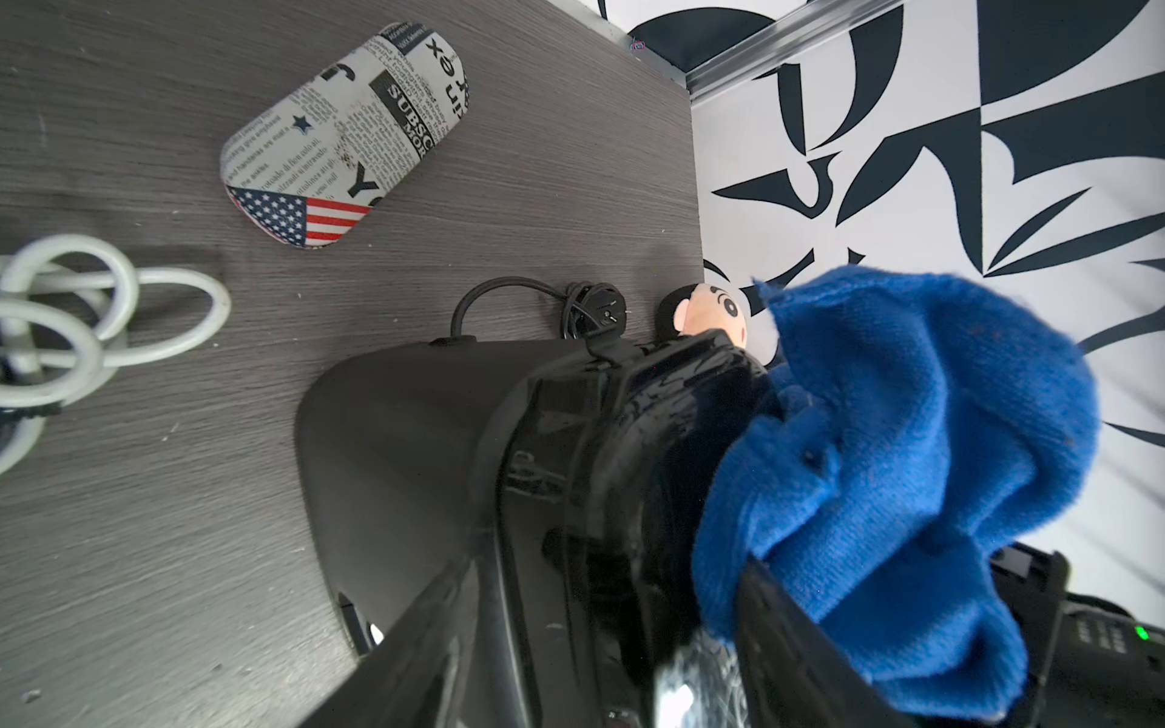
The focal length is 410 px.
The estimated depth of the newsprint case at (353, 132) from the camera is 0.226 m.
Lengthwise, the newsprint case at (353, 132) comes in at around 0.163 m.
